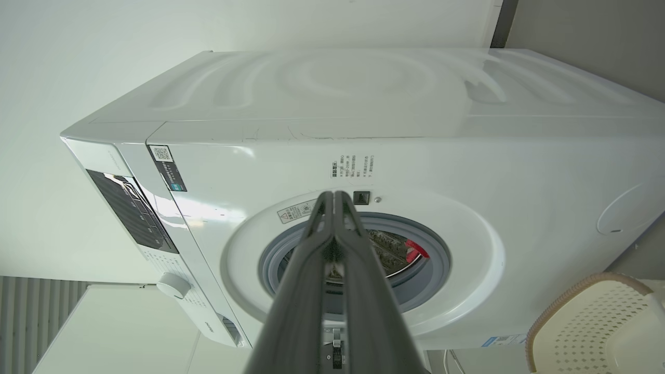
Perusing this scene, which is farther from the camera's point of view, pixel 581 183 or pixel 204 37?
pixel 204 37

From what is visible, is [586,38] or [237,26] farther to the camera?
[237,26]

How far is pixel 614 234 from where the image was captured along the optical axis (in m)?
0.372

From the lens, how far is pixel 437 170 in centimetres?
29.7

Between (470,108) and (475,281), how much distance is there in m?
0.329

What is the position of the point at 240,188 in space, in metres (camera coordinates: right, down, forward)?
(-0.110, 0.006, 0.314)

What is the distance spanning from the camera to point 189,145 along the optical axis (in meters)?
0.278

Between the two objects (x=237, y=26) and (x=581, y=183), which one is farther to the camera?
(x=237, y=26)

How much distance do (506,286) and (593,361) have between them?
0.754 feet

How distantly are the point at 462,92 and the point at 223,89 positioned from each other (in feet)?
1.225

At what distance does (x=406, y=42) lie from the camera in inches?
29.54

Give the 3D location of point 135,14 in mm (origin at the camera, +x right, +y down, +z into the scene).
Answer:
(-535, -464, 683)

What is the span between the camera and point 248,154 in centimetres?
28.4

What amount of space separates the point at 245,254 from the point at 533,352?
569 mm

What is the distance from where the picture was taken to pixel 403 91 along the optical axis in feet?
1.288

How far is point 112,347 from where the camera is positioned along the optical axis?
3.732ft

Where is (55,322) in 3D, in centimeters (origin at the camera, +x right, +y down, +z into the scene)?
(-143.9, 73.7, 125.6)

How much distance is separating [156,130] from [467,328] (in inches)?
27.45

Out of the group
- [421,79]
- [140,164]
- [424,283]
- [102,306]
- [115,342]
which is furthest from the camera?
[102,306]

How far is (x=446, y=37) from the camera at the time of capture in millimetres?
744

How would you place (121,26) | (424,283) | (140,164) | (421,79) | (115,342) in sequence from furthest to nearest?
(115,342)
(121,26)
(424,283)
(421,79)
(140,164)

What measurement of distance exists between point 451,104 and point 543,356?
1.685 ft

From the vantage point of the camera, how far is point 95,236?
1.187m
